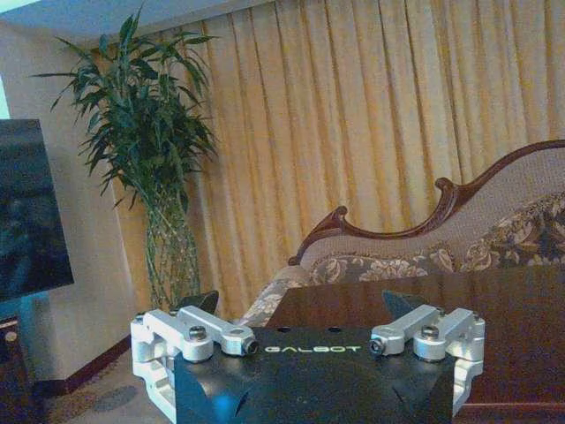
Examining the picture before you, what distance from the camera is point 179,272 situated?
6.893ft

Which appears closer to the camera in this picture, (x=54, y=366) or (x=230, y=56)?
(x=54, y=366)

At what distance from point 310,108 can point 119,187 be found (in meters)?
1.636

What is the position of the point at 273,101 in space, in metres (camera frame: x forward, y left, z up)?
(2.515, 0.080, 0.832)

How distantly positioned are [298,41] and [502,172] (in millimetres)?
1579

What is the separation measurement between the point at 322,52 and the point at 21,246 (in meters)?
2.189

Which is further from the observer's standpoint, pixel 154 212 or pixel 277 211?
pixel 277 211

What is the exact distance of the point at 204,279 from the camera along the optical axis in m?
2.734

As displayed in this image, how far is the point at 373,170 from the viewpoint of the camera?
242.4cm

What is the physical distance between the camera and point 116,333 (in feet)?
8.682

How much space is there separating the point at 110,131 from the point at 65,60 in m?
1.116

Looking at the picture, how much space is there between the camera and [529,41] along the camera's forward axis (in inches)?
85.94

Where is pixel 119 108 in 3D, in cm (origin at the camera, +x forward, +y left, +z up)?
(182.7, 87.1, 57.0)

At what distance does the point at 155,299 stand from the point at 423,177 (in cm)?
188.8

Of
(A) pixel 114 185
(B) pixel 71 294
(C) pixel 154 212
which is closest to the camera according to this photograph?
(C) pixel 154 212

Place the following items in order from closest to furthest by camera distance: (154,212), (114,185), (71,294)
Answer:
1. (154,212)
2. (71,294)
3. (114,185)

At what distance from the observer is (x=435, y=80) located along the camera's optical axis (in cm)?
225.1

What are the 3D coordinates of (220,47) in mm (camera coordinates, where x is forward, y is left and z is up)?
(2545, 471, 1242)

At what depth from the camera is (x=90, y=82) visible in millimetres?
2009

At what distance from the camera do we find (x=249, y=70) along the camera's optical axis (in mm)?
2524

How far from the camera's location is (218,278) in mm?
2717

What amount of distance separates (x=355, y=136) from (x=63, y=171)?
79.89 inches

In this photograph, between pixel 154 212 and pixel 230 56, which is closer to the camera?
pixel 154 212
